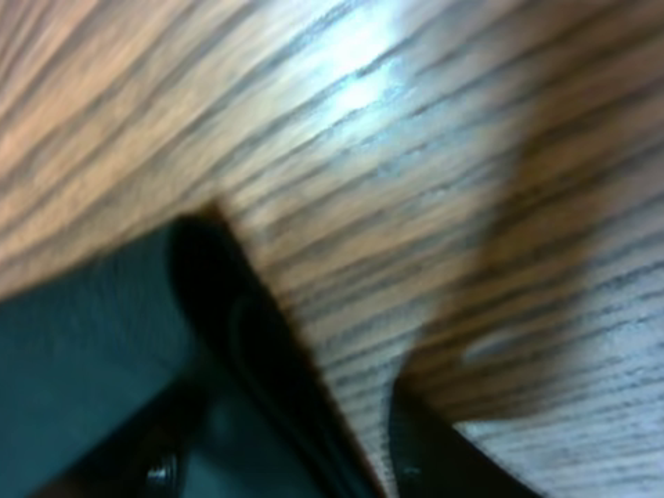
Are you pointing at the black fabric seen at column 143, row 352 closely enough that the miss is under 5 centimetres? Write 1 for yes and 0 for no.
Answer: 1
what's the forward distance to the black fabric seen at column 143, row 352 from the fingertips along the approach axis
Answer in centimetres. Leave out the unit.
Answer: 1.3
